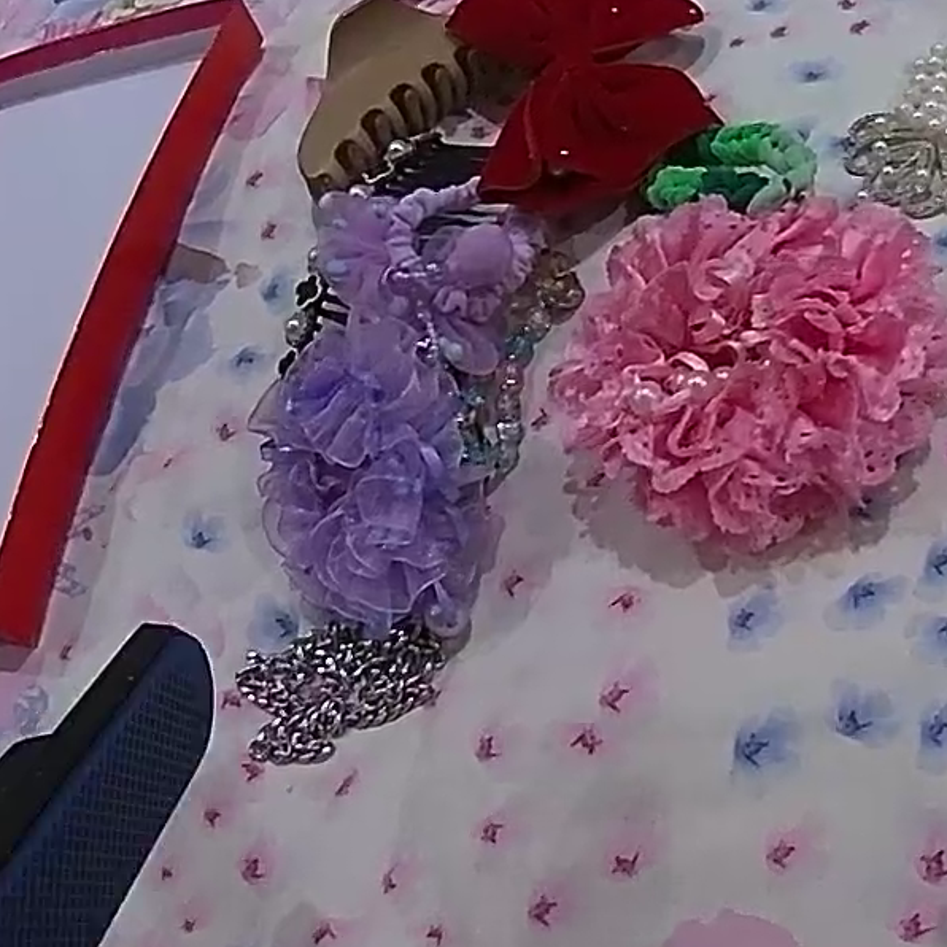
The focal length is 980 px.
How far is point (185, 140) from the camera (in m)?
0.356
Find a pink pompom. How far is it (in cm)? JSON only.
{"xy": [760, 367], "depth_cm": 21.2}
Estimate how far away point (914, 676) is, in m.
0.189
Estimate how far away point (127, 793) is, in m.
0.085
